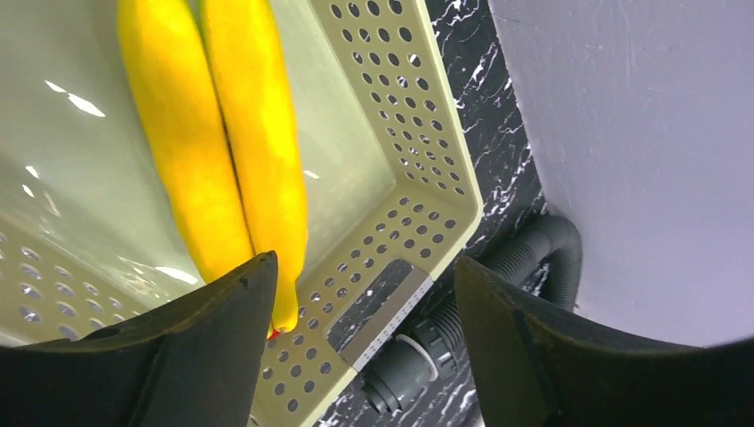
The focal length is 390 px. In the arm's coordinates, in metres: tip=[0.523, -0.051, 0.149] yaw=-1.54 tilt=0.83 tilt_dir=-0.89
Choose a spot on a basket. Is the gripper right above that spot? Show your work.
Basket: at (95, 261)
Where the gripper would land: (270, 206)
Offset right in the picture ≈ -0.079 m
Offset up in the picture ≈ -0.026 m
Picture right, in the arm's axes = (cos(yaw), sin(yaw)) = (cos(-1.54), sin(-1.54)) = (0.031, -1.000)
Picture up, in the arm's axes = (-sin(yaw), cos(yaw)) = (1.000, 0.031)
Move = offset right * picture right + offset up * picture up = -0.079 * (0.031, -1.000) + (-0.026) * (1.000, 0.031) = (-0.028, 0.078) m
Goal = tip + move = (0.523, -0.051) + (-0.028, 0.078) = (0.495, 0.027) m
Length of the move = sqrt((-0.028)^2 + 0.078^2) = 0.083 m
Lined up (within 0.02 m)? 0.083 >= 0.02, so no
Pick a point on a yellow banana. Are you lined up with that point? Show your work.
Yellow banana: at (242, 39)
Where the gripper would land: (270, 206)
Offset right in the picture ≈ -0.005 m
Offset up in the picture ≈ 0.080 m
Picture right, in the arm's axes = (cos(yaw), sin(yaw)) = (cos(-1.54), sin(-1.54)) = (0.031, -1.000)
Picture up, in the arm's axes = (-sin(yaw), cos(yaw)) = (1.000, 0.031)
Move = offset right * picture right + offset up * picture up = -0.005 * (0.031, -1.000) + 0.080 * (1.000, 0.031) = (0.080, 0.007) m
Goal = tip + move = (0.523, -0.051) + (0.080, 0.007) = (0.603, -0.044) m
Length of the move = sqrt(0.080^2 + 0.007^2) = 0.080 m
Lined up (within 0.02 m)? 0.080 >= 0.02, so no
